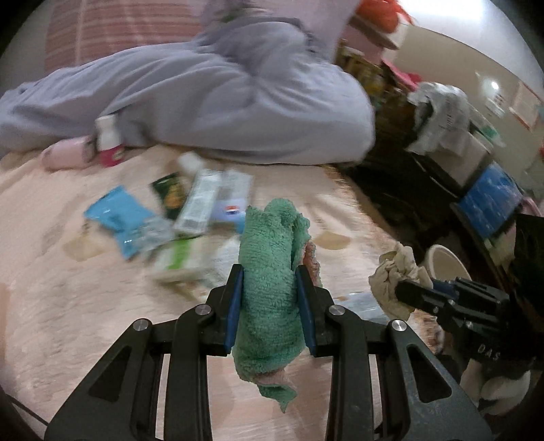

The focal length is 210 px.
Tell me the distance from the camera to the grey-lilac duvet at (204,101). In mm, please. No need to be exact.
300 millimeters
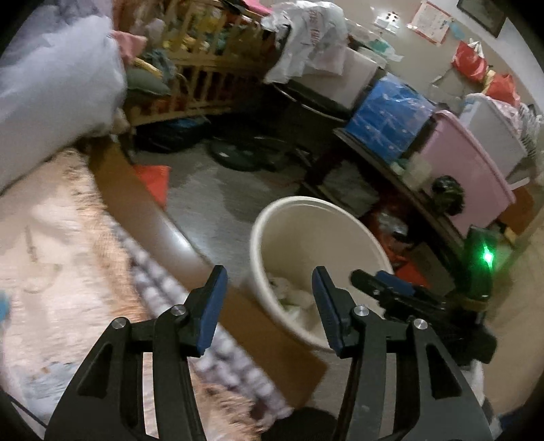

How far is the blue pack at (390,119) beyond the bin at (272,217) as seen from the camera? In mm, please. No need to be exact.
389 millimeters
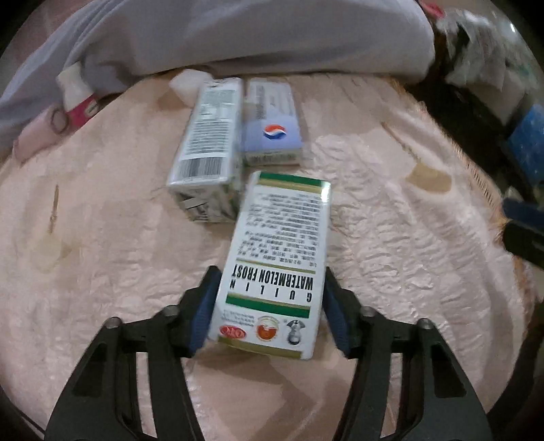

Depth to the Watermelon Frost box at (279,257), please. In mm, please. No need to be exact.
99 millimeters
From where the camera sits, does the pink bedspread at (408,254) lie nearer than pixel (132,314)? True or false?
False
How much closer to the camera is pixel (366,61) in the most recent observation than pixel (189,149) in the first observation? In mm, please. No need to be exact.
204 millimeters
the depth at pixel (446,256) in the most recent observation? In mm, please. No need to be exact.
120 millimeters
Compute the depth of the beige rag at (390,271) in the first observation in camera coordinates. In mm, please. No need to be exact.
140 millimeters
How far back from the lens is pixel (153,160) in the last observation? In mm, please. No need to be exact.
166 millimeters
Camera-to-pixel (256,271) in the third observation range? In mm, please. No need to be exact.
95 millimeters
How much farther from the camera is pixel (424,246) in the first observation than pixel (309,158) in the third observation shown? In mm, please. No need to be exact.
863 millimeters
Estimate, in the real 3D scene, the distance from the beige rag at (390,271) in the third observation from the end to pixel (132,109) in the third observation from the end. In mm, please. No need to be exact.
450 millimeters
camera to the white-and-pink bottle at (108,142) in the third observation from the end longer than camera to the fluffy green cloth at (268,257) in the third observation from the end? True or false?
True
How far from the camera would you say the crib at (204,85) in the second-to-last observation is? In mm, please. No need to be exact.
844 millimeters
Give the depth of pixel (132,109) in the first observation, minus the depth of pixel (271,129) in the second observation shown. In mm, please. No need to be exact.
-1072 millimeters
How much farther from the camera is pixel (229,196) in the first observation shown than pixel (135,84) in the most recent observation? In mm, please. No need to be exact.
125 millimeters
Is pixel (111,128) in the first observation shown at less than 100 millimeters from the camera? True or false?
False
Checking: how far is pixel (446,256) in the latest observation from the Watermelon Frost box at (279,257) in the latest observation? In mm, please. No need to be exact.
140 millimeters
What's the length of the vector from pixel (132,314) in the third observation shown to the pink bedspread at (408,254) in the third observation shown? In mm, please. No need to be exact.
194 millimeters
